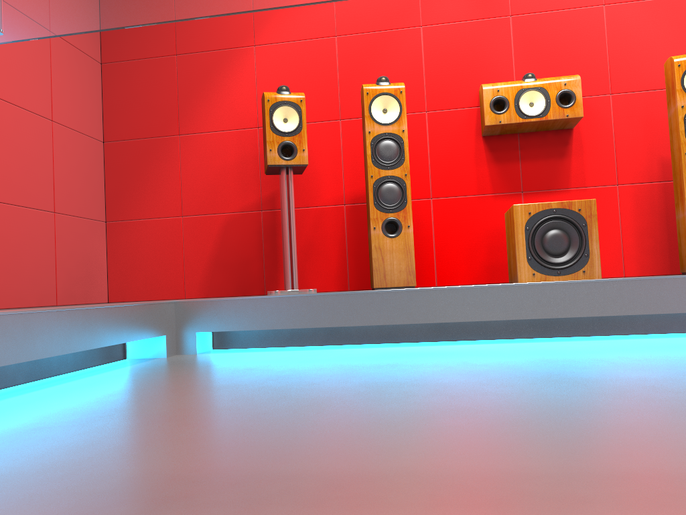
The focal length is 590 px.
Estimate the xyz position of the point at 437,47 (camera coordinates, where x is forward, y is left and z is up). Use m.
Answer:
(3.40, -0.54, 1.20)

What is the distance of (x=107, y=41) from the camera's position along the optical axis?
12.2ft

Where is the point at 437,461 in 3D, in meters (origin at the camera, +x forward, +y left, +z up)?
(0.90, -0.14, -0.31)

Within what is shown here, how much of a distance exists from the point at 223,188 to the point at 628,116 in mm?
2322

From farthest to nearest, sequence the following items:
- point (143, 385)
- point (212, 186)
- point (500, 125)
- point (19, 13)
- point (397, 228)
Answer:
1. point (212, 186)
2. point (500, 125)
3. point (397, 228)
4. point (143, 385)
5. point (19, 13)

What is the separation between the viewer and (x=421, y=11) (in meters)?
3.43

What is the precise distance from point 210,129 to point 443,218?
1.50 m

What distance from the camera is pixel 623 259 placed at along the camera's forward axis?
3.20 metres

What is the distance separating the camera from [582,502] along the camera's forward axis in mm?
707

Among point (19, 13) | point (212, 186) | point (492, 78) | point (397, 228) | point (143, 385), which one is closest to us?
point (19, 13)

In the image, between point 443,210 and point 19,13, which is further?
point 443,210

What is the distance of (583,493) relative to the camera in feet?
2.42

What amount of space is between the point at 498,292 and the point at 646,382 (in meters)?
1.08

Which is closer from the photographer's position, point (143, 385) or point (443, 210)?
point (143, 385)

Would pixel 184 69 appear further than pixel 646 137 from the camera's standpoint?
Yes

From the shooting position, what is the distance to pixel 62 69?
3335 millimetres

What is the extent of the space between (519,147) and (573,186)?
1.19 ft

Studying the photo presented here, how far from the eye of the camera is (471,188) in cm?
334

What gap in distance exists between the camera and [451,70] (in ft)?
11.1

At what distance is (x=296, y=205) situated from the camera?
3496mm

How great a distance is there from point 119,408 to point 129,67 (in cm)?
283

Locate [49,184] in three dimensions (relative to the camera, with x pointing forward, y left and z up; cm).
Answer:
(317, 156, 39)

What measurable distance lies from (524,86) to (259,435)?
8.43 ft
